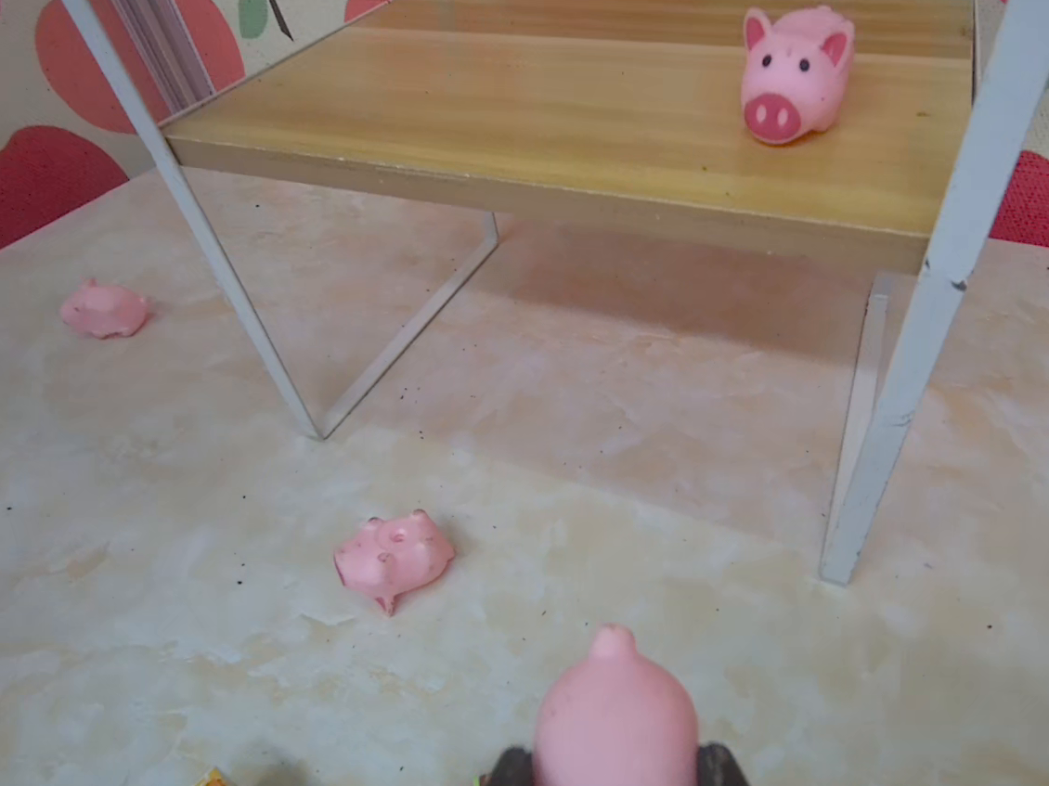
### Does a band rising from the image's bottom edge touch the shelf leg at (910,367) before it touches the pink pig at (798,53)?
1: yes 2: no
1: yes

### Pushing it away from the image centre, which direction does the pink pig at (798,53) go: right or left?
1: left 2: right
2: right

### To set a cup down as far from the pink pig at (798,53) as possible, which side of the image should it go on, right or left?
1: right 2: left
2: left

